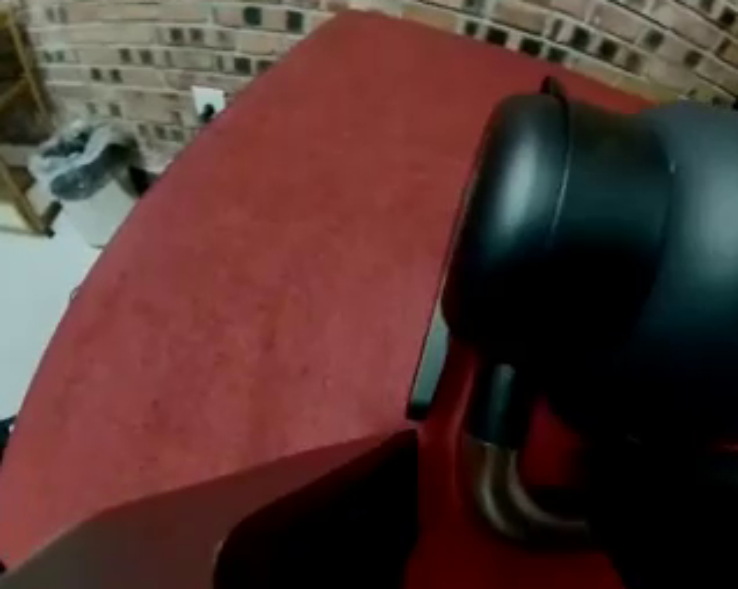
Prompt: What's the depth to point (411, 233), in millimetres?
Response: 198 millimetres

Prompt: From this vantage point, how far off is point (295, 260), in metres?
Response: 0.186 metres

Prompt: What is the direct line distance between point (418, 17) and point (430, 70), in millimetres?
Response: 413 millimetres

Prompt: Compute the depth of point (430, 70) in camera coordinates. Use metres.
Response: 0.313 metres

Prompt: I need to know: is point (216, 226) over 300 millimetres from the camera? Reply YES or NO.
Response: NO

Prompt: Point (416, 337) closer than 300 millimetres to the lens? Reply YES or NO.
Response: YES

